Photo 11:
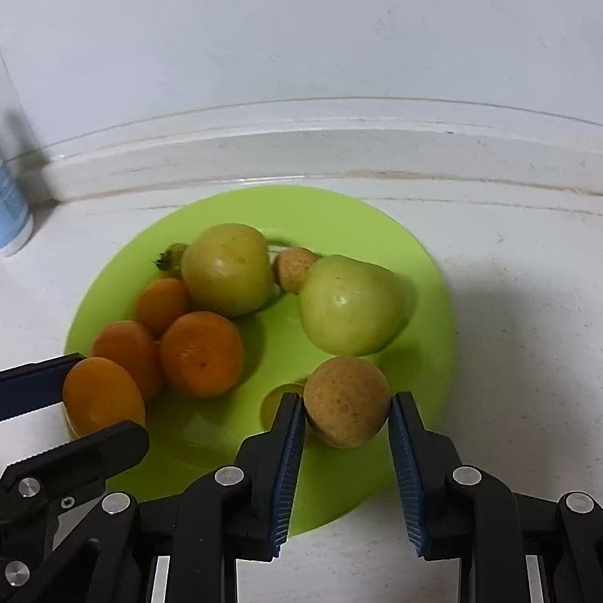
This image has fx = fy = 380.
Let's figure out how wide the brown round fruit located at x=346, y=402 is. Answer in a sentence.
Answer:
A gripper closing on the brown round fruit located at x=346, y=402 needs an opening of about 2.6 centimeters.
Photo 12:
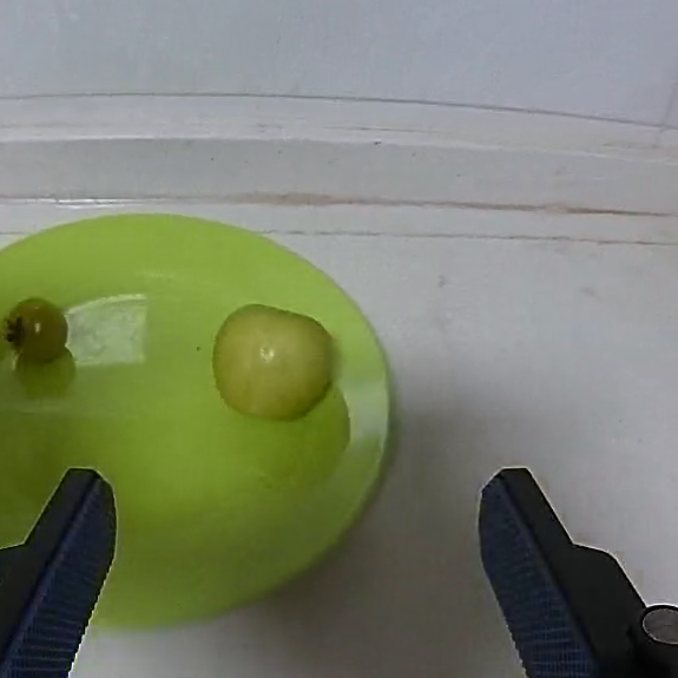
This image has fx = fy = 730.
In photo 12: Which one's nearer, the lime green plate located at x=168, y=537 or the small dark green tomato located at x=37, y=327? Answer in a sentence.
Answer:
For the lime green plate located at x=168, y=537 versus the small dark green tomato located at x=37, y=327, closer to the camera is the lime green plate.
